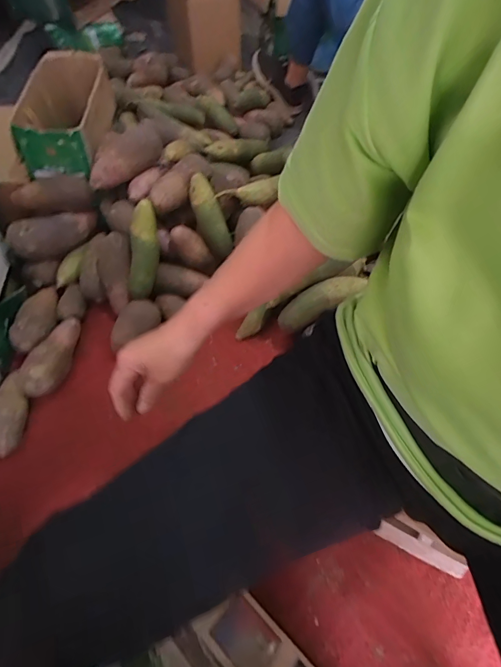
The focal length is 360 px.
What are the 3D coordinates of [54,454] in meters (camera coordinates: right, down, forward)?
(-0.344, 0.212, 0.657)

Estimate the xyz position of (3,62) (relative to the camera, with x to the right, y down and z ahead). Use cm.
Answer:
(-102.0, -112.2, 153.6)

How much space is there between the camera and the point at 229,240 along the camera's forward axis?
2.683 feet

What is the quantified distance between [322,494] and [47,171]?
859 millimetres

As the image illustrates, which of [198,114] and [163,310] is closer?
[163,310]

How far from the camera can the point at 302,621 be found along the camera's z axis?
1.662 feet

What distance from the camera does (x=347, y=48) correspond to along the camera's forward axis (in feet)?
0.738

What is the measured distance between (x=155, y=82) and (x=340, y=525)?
1512 millimetres

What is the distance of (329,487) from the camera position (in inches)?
13.85

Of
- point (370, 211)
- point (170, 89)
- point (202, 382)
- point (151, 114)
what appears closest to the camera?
point (370, 211)

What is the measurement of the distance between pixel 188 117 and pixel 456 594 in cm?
131.2

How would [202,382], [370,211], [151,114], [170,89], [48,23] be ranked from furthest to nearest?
[48,23] → [170,89] → [151,114] → [202,382] → [370,211]

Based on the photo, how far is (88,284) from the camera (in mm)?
814

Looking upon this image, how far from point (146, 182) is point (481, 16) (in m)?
0.756

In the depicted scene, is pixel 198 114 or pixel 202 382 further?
pixel 198 114

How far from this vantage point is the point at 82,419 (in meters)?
0.690

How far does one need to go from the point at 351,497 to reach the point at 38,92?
45.31 inches

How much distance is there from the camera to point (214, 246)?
832 mm

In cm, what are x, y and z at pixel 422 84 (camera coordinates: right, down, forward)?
(8.2, -11.9, 16.9)

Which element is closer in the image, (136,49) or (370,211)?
(370,211)

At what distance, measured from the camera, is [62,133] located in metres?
0.737

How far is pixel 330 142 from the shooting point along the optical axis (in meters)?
0.261

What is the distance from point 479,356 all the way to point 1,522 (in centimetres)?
69.5
